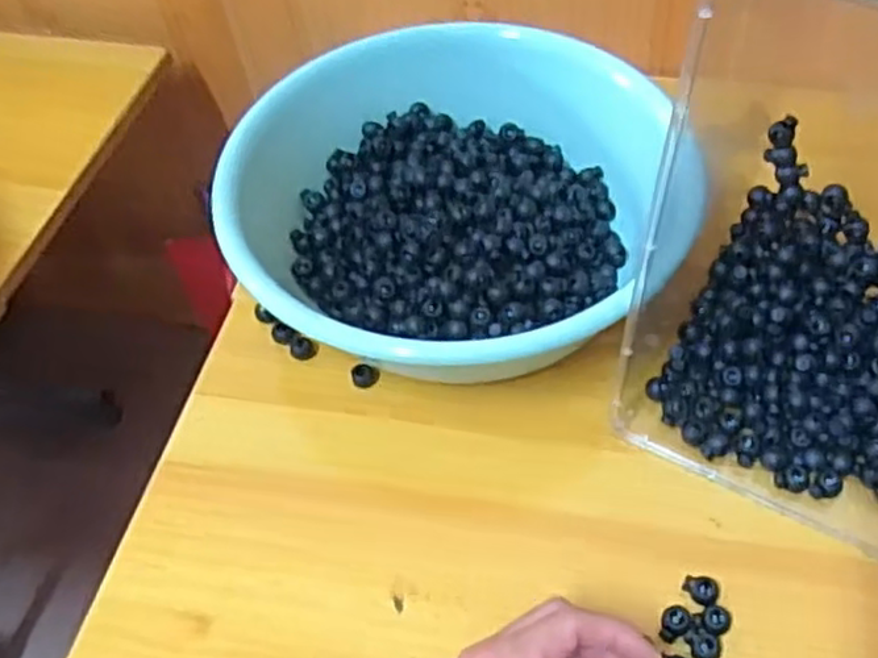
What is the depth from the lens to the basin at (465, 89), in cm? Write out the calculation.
Edges: (210, 203), (704, 203)
Real size across the line of sight ≈ 34.1 cm
Apparent size = 704 - 210 = 494 px
Focal length ≈ 860 px
Depth = focal length · real size / apparent size = 860 · 34.1 / 494 = 59.4 cm
